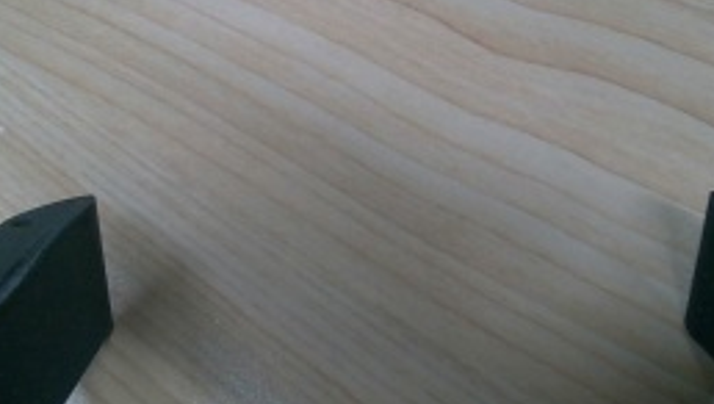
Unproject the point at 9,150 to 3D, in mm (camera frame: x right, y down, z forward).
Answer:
(-78, -12, 132)

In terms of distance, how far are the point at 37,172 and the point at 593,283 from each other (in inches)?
4.66

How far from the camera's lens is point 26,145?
132 millimetres

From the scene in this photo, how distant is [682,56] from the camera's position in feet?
0.459

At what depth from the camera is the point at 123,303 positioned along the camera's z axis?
116 millimetres

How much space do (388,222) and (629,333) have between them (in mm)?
49

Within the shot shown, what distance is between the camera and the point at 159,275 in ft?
0.387

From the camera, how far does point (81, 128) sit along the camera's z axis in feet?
0.438

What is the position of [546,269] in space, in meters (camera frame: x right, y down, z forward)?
(0.037, 0.013, 0.119)

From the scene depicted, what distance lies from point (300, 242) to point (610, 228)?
0.062 metres

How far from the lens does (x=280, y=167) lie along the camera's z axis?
127 mm

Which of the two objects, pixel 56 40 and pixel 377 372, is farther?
pixel 56 40

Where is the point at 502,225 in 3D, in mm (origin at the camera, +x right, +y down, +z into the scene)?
(29, 5, 122)

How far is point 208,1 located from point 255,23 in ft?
0.046

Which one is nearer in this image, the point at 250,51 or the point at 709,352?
the point at 709,352

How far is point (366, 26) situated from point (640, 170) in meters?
0.069

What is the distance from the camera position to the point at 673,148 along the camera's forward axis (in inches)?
5.12

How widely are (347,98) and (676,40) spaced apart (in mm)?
79

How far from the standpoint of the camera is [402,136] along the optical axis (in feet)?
0.427

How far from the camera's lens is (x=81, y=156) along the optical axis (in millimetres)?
131

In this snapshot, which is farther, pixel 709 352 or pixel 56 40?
pixel 56 40
